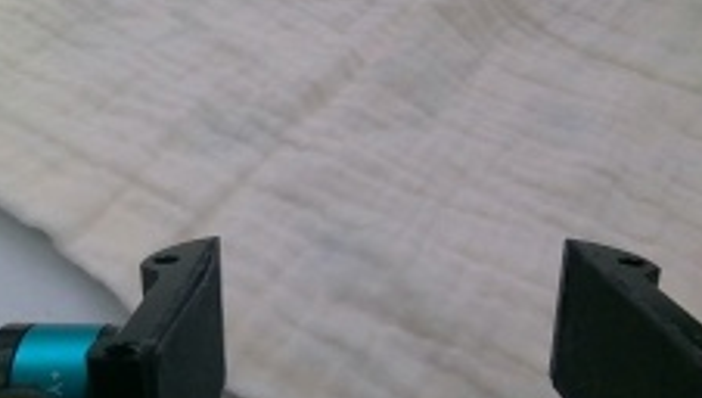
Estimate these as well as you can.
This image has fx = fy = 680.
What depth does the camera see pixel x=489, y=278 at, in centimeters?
16.2 cm
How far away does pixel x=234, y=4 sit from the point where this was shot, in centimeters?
22.4 cm
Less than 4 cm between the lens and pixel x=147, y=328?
no
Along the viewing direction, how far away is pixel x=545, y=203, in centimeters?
18.1 cm
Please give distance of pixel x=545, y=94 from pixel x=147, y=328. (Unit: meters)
0.167 m
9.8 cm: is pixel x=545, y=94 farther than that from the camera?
yes
